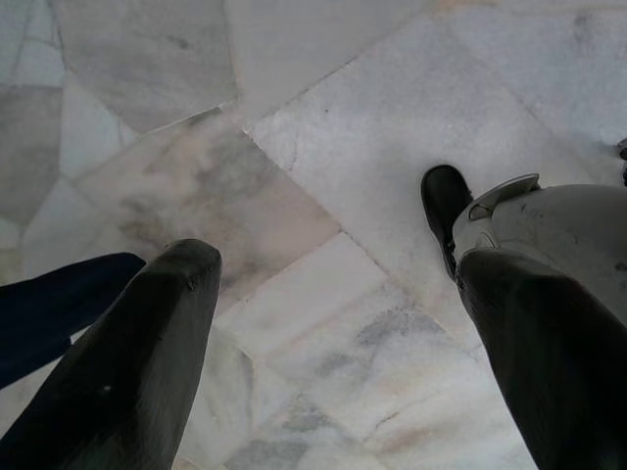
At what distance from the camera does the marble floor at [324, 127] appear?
About 62.3 cm.

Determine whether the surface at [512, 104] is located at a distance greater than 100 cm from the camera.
No.

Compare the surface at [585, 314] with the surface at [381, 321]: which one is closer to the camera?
The surface at [585, 314].

